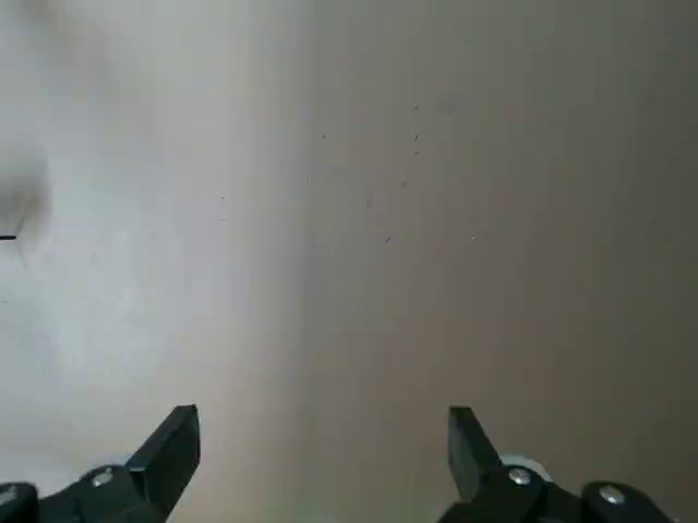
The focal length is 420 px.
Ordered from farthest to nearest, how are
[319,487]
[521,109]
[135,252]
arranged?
[319,487]
[135,252]
[521,109]

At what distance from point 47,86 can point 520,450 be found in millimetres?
803

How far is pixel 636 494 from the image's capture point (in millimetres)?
90

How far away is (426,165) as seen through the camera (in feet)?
1.76

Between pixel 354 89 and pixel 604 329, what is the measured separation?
1.492ft

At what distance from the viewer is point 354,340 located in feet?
1.90

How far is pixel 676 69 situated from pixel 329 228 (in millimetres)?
463

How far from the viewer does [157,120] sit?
1.770ft

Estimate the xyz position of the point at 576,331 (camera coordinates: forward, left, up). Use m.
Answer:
(0.564, -0.303, -0.092)

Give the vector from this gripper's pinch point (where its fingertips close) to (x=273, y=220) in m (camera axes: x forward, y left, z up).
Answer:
(0.400, 0.093, 0.111)

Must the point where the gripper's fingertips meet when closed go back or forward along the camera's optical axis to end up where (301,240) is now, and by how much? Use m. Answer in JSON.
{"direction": "forward", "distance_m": 0.402}

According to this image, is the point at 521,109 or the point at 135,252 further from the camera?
the point at 135,252

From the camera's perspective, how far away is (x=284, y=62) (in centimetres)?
52.2

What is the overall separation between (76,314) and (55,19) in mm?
382

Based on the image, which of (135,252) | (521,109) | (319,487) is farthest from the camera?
(319,487)

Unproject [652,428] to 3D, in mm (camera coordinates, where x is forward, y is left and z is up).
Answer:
(582, -420, -230)

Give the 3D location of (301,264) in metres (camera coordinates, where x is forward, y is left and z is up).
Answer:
(0.563, 0.065, -0.001)

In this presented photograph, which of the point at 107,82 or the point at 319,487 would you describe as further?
the point at 319,487

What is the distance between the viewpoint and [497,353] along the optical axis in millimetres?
573

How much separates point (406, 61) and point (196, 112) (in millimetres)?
271

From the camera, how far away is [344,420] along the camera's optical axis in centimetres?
59.8

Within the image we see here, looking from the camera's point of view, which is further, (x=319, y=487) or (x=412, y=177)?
(x=319, y=487)

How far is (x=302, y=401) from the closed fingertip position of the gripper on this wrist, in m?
0.47

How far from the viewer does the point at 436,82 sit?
51.9 cm

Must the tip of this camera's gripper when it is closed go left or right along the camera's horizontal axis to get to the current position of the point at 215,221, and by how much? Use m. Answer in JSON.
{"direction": "left", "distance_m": 0.170}

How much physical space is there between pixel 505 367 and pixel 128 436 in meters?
0.55

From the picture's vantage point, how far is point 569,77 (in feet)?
1.68
